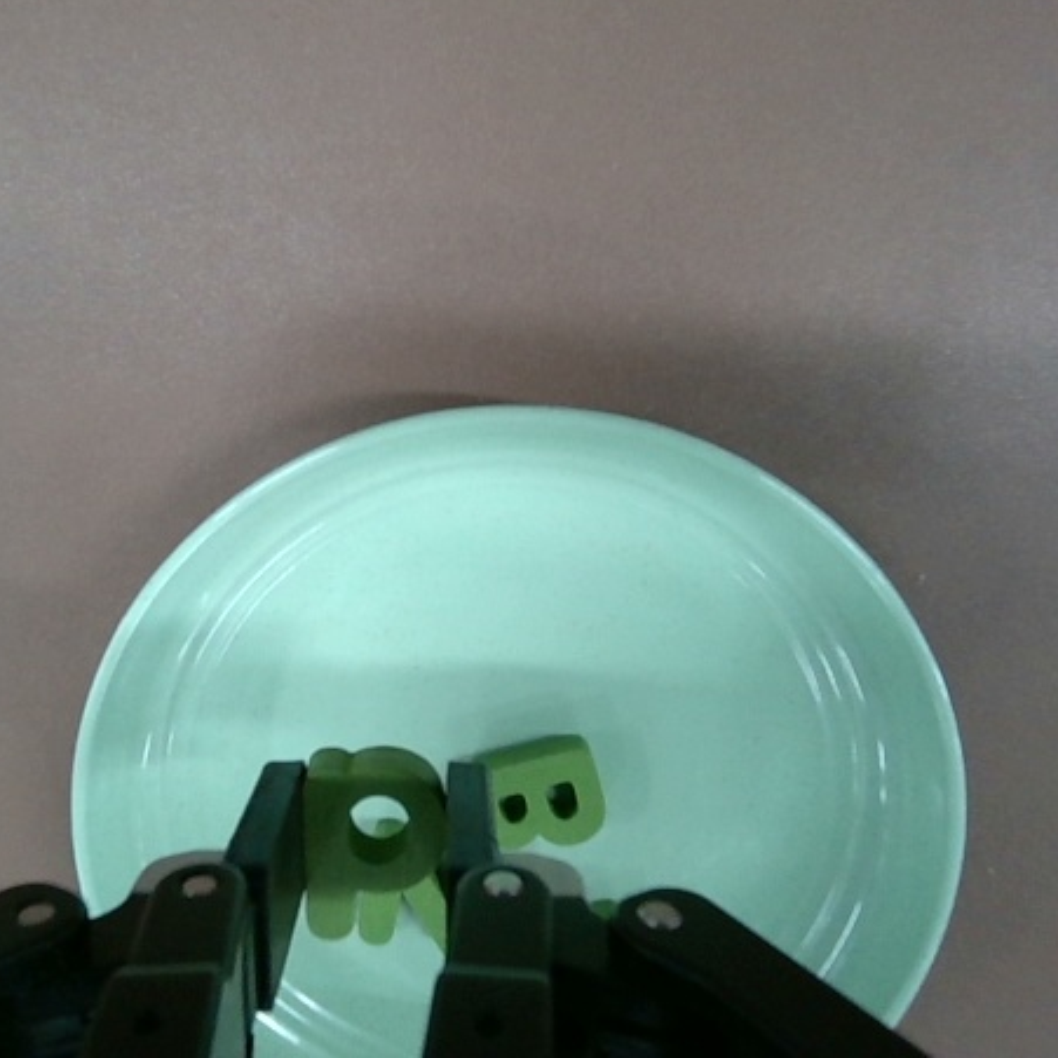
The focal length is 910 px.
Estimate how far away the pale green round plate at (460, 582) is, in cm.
19.5
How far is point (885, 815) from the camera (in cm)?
21.1
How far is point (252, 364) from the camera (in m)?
0.211
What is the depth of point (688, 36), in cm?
19.4
